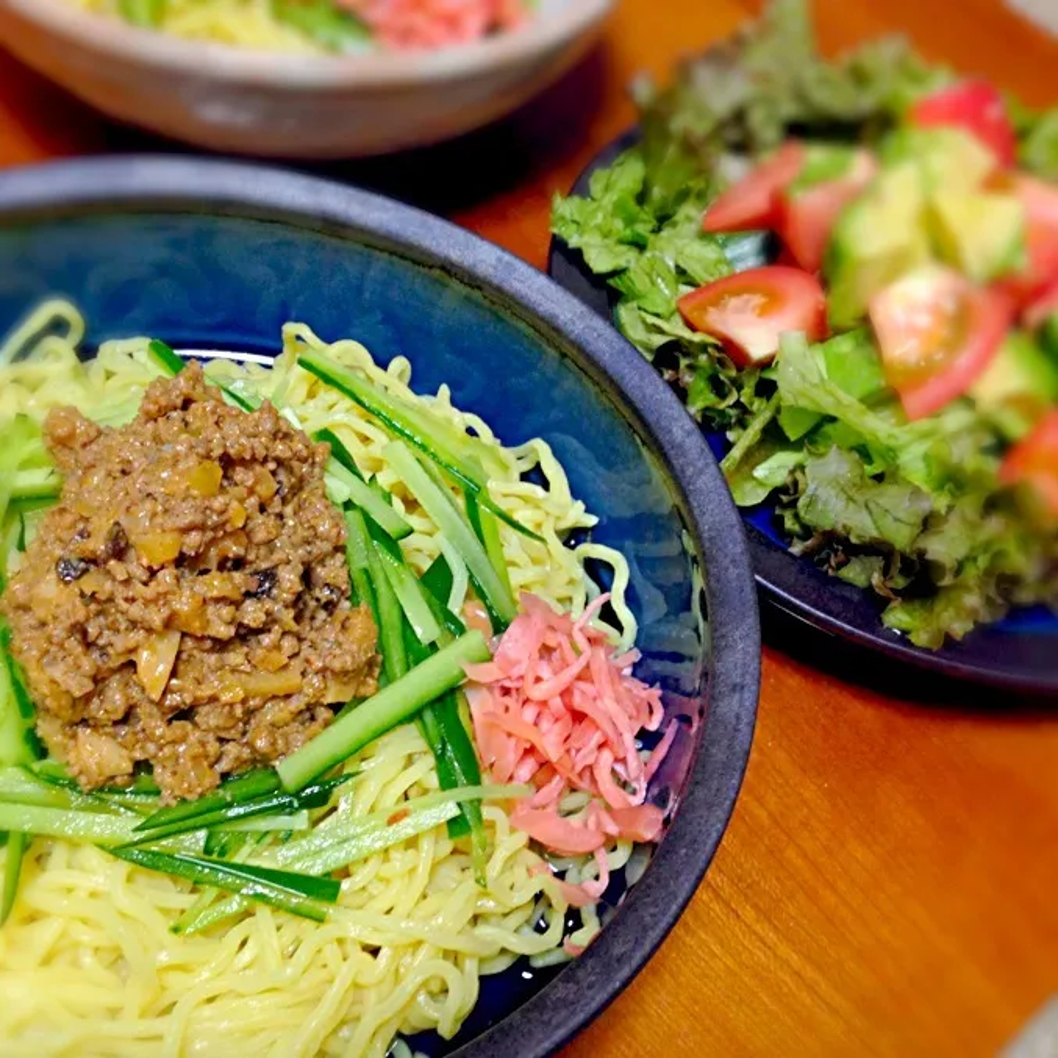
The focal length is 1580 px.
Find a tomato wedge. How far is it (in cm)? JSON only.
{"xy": [936, 335], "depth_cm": 38.8}
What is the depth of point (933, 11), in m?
0.389
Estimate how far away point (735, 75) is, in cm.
40.7
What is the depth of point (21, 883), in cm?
41.5
